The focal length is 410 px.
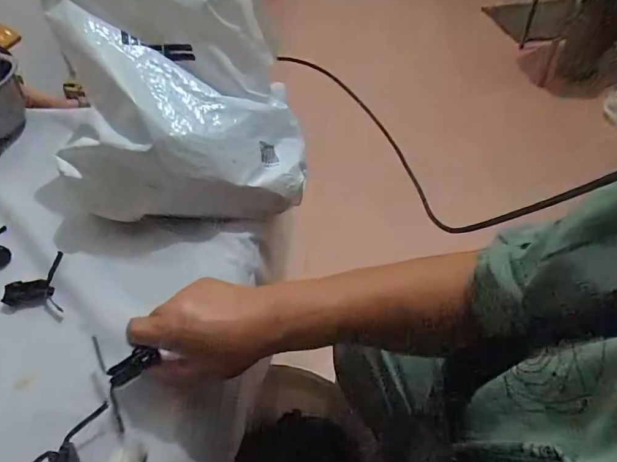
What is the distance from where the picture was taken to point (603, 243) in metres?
0.24

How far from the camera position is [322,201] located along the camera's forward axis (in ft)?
3.33

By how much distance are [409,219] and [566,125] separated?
29.10 inches

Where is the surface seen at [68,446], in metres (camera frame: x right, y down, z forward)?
(-0.187, 0.167, 0.304)

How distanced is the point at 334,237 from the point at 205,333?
32.31 inches

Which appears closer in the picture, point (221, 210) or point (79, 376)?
point (79, 376)

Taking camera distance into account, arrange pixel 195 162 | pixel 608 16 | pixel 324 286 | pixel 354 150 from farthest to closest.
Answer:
1. pixel 608 16
2. pixel 354 150
3. pixel 195 162
4. pixel 324 286

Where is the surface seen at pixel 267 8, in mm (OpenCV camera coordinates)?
(-55, -287, 526)

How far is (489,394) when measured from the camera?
0.26m

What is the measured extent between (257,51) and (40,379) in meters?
0.45

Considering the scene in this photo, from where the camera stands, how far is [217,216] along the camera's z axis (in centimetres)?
46.2

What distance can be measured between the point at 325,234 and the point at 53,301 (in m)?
0.75

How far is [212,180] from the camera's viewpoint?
1.423 feet

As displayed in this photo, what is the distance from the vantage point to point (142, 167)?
42.3 centimetres

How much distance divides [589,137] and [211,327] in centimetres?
168.2

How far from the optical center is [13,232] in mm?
473

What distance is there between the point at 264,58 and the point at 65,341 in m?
0.42

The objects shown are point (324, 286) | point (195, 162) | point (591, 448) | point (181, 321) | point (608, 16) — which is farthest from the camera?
point (608, 16)

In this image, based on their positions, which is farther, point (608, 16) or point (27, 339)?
point (608, 16)

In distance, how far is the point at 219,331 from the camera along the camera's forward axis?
29.9 centimetres

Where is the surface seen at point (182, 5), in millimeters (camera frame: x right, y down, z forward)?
(-152, -269, 481)

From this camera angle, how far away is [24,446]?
1.010 feet

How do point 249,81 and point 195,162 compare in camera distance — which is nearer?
point 195,162
